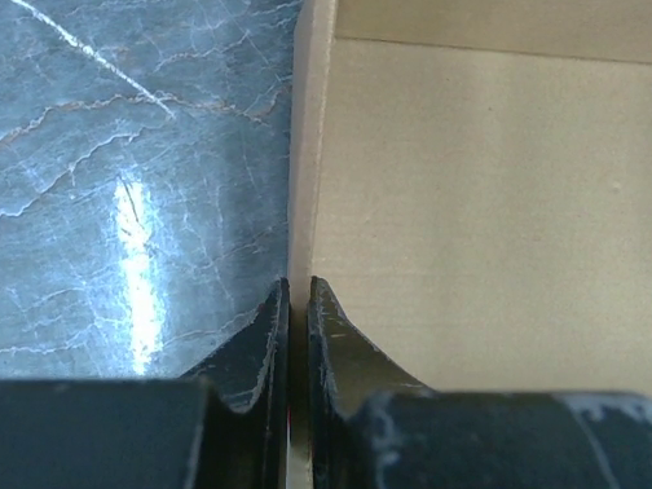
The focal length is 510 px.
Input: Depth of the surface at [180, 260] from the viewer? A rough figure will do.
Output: about 18 cm
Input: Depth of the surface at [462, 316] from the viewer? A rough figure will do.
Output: about 20 cm
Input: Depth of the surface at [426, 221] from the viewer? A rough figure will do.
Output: about 19 cm
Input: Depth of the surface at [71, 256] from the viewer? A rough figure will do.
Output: about 17 cm
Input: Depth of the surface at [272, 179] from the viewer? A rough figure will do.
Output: about 18 cm
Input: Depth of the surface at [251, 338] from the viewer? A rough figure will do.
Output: about 10 cm
